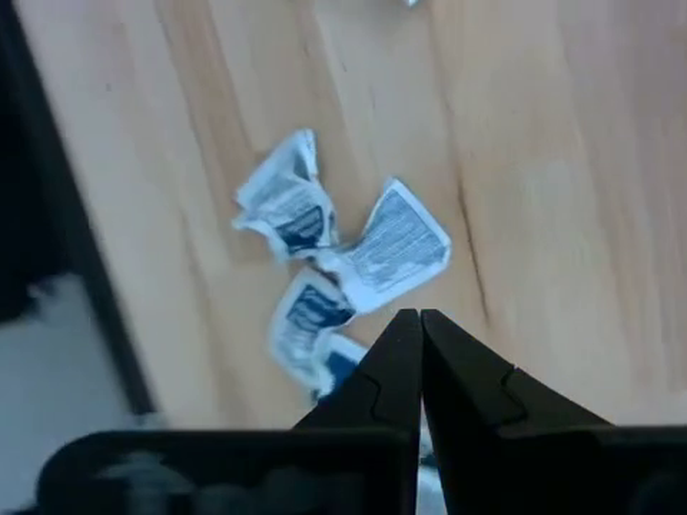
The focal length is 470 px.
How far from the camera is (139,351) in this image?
0.254 m

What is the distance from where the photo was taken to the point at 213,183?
21.9cm

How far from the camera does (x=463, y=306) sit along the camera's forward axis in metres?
0.196

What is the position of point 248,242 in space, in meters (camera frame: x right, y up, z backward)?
(-0.043, 0.007, -0.220)

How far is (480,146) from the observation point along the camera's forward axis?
0.590ft

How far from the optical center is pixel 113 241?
24.3cm

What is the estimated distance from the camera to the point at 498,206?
0.599 ft

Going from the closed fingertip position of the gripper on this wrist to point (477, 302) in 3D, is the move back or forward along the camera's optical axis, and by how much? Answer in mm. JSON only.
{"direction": "forward", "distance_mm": 85}

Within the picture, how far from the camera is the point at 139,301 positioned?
247 millimetres

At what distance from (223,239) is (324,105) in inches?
3.09

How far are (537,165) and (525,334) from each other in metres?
0.070

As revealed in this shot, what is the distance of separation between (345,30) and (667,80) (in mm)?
122

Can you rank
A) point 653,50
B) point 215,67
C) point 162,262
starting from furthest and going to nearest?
point 162,262, point 215,67, point 653,50

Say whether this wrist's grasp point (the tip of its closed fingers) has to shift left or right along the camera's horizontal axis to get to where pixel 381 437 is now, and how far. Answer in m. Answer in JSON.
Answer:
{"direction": "left", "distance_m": 0.018}

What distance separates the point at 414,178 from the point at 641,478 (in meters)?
0.164

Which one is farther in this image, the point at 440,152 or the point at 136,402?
the point at 136,402

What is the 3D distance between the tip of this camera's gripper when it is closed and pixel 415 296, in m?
0.094

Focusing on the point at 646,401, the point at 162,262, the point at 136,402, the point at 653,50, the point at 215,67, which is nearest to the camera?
the point at 653,50

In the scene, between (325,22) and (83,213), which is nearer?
(325,22)

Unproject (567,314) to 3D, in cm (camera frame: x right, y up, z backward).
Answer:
(9.2, -2.3, -18.3)

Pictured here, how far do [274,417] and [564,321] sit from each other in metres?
0.146

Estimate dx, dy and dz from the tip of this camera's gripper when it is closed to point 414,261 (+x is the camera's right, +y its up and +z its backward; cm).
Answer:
(1.0, 1.6, -8.6)

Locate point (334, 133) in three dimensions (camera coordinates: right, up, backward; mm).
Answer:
(-4, 52, -197)

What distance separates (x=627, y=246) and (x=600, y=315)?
1.16 inches

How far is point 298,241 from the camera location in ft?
0.665

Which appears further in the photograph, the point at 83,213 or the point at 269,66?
the point at 83,213

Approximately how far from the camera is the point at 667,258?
16.7cm
